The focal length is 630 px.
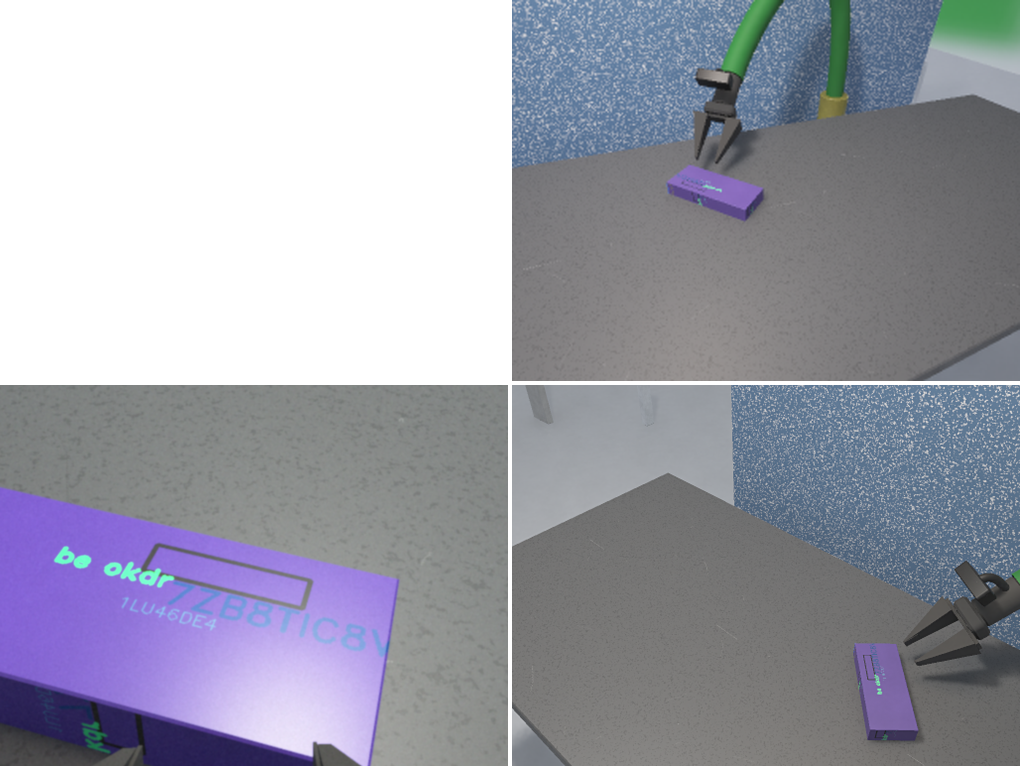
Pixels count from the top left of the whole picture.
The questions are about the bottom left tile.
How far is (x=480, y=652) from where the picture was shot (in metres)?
0.22

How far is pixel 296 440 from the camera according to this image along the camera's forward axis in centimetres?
30.5

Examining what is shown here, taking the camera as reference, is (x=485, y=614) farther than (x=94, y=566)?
Yes

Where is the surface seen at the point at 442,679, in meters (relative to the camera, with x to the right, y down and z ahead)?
(0.063, 0.035, 0.209)

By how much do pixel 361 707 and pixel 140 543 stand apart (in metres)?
0.09

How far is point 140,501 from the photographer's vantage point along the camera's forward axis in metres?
0.27

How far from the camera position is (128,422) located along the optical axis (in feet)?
1.01

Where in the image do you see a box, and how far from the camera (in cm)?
(133, 634), 17.9 cm

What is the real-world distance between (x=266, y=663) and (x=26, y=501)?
10.5cm

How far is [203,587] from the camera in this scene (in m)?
0.19

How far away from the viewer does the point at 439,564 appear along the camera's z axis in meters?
0.25

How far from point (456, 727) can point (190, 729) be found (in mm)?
88

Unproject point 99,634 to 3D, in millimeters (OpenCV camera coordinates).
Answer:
(-44, 17, 178)

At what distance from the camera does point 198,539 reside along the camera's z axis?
209 millimetres

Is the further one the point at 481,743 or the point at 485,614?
the point at 485,614

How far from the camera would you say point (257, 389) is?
337 millimetres

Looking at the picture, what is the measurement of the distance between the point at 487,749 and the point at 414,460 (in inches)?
6.04
